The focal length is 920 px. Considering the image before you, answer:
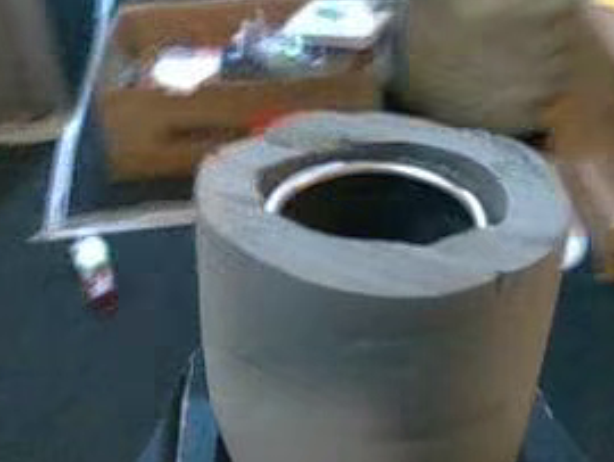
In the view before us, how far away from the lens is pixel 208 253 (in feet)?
0.220

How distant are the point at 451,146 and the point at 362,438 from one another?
25 millimetres

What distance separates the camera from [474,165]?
0.073 meters

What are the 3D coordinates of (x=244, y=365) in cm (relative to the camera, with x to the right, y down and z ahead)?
(-0.5, 1.0, 6.6)

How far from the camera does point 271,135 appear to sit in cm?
7.8

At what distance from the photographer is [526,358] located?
0.066 meters

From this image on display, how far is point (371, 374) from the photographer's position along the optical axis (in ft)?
0.202

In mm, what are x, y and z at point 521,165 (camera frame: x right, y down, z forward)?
(17, -5, 73)

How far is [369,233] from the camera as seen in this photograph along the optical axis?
78 mm

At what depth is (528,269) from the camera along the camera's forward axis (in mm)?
61

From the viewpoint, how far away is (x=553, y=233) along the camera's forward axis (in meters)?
0.065

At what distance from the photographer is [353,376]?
6.2cm

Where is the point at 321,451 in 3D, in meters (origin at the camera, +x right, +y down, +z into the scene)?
(0.001, 0.016, 0.066)
